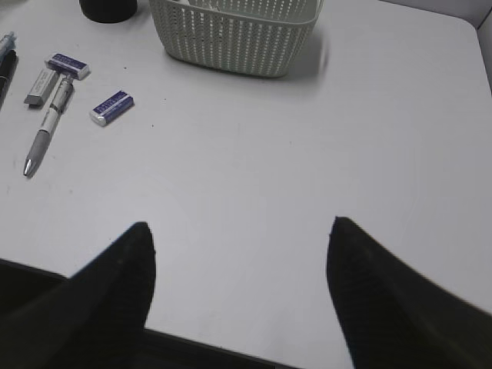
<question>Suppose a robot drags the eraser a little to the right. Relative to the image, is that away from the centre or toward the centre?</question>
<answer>toward the centre</answer>
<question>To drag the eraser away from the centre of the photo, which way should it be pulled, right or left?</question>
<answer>left</answer>
